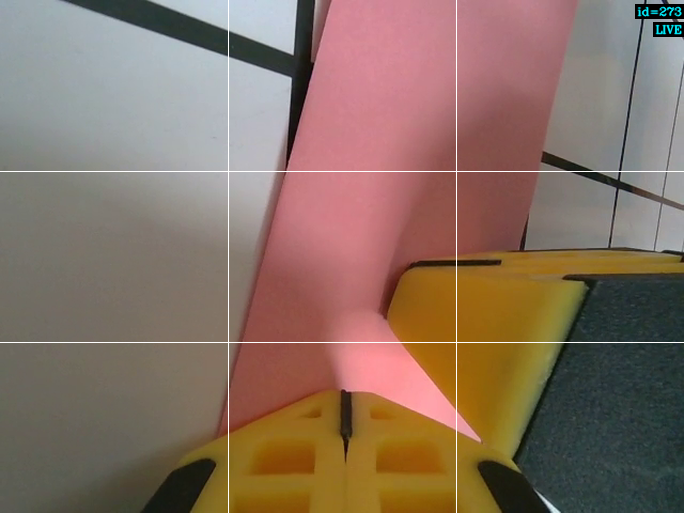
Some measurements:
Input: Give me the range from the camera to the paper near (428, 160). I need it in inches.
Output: 4.2 inches.
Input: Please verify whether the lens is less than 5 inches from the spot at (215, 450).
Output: Yes.
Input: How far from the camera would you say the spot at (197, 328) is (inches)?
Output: 2.8 inches.
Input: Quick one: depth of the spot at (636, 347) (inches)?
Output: 2.8 inches.
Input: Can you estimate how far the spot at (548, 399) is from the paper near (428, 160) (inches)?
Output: 2.4 inches.
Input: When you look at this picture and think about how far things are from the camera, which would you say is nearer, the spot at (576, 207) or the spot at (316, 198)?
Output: The spot at (316, 198).
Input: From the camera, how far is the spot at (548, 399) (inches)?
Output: 2.9 inches.
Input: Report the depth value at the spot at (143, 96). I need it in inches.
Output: 2.4 inches.
